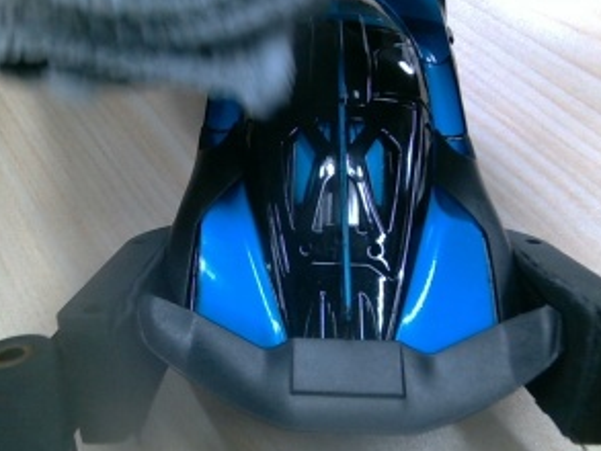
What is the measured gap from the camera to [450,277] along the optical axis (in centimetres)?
7.0

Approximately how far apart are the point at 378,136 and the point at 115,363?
5.5 centimetres

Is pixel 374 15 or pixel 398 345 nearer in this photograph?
pixel 398 345

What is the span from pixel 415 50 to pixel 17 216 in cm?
10.9

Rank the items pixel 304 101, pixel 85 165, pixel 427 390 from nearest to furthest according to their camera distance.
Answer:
1. pixel 427 390
2. pixel 304 101
3. pixel 85 165

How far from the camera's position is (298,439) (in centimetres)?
9.1

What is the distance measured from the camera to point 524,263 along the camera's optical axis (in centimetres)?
7.8

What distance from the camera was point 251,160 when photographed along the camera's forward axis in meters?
0.08

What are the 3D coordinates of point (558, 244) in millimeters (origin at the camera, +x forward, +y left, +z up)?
(116, -67, -5)

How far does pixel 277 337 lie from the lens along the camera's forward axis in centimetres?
6.5

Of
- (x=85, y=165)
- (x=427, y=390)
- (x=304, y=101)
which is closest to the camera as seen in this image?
(x=427, y=390)

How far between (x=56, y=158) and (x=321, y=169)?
92mm

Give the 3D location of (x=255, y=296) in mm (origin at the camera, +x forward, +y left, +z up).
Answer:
(68, 7, -11)

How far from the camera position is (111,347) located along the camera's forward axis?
0.06 meters

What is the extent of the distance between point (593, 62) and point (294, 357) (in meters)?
0.15

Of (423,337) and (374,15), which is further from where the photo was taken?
(374,15)

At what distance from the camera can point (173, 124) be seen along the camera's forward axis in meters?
0.14

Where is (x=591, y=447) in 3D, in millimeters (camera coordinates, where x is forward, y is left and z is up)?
(84, -55, -42)

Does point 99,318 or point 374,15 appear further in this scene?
point 374,15

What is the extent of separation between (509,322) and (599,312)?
0.47 inches

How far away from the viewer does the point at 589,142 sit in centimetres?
13.4

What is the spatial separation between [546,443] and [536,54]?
0.12m

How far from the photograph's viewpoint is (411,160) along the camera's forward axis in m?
0.08
